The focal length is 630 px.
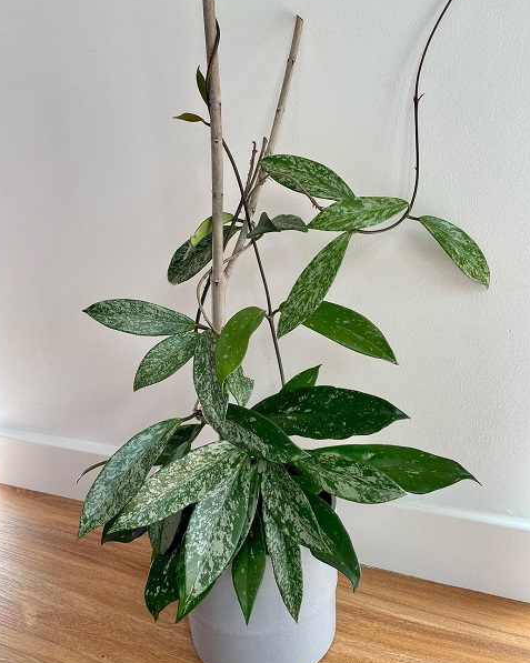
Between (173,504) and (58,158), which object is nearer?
(173,504)

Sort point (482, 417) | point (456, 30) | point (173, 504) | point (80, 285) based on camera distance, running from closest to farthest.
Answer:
point (173, 504) < point (456, 30) < point (482, 417) < point (80, 285)

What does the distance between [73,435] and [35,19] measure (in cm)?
81

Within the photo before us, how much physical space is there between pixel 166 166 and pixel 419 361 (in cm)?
53

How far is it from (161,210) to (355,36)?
0.43m

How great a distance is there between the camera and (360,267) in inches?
39.2

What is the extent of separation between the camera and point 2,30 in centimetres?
112

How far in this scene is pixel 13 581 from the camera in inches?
45.6

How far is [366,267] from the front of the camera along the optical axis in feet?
3.26

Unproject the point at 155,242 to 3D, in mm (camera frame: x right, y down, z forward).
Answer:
(-197, -160, 1133)

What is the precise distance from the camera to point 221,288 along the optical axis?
814 mm

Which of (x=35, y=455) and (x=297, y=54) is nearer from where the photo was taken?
(x=297, y=54)

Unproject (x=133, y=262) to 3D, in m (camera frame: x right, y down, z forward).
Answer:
(-0.24, -0.13, 1.17)

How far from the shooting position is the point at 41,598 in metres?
1.11

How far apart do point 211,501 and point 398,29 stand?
678 millimetres

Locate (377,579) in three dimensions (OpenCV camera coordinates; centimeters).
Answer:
(20, 44, 111)

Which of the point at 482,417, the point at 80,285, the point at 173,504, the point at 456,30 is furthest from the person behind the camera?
the point at 80,285

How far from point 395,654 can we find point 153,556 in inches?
16.3

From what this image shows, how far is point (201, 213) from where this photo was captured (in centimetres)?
108

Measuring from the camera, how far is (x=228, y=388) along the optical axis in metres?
0.79

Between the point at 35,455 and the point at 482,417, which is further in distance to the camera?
the point at 35,455

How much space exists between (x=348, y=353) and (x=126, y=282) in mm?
441

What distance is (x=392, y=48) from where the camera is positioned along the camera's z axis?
883 mm
